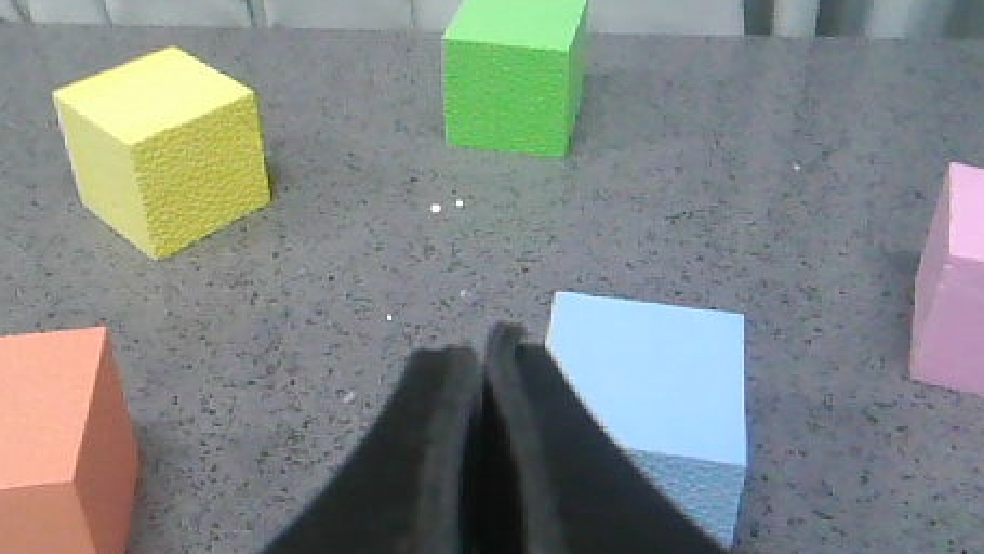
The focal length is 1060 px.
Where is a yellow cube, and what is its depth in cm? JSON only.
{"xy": [161, 130], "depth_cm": 43.1}
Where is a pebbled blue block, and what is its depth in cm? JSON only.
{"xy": [656, 371], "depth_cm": 31.6}
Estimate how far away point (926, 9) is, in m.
0.635
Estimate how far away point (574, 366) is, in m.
0.318
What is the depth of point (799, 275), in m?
0.444
